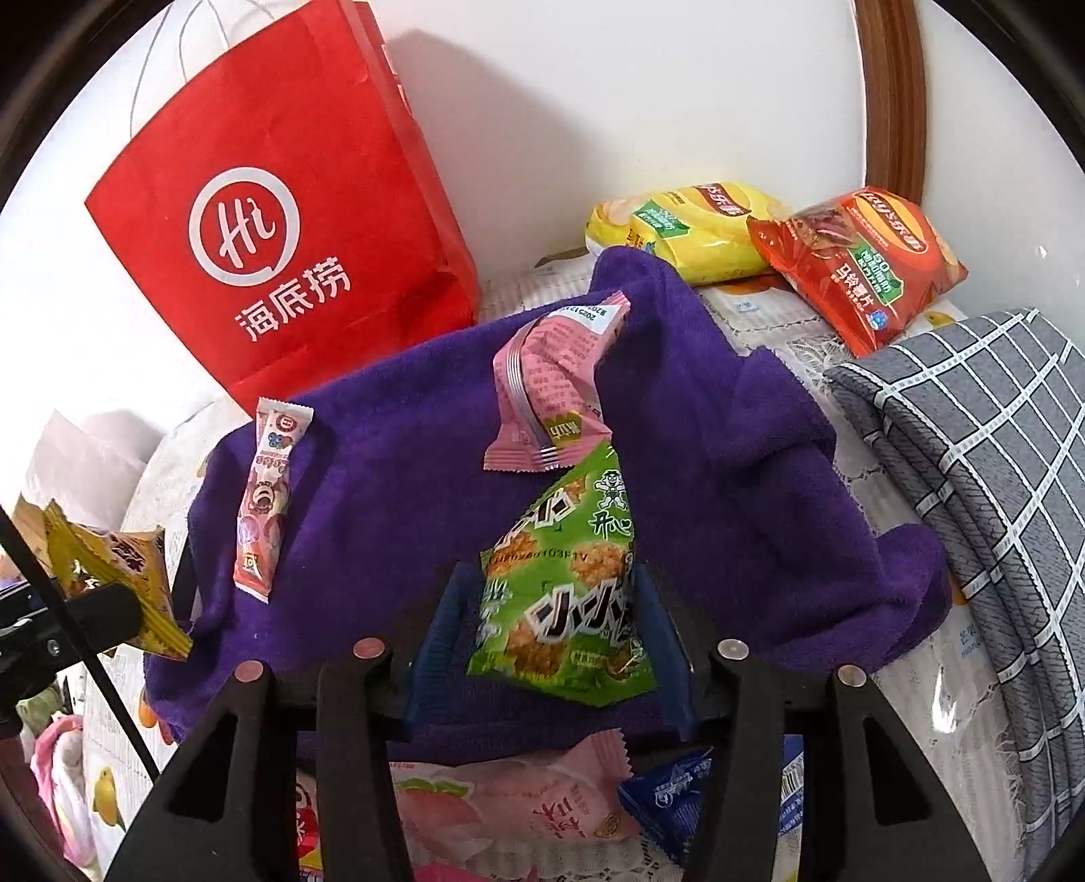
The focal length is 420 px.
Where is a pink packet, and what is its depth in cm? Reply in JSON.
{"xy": [544, 372], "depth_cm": 15.9}
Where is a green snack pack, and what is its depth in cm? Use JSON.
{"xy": [555, 614], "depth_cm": 10.1}
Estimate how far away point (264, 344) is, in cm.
24.4
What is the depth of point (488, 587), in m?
0.112
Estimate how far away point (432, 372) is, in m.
0.233
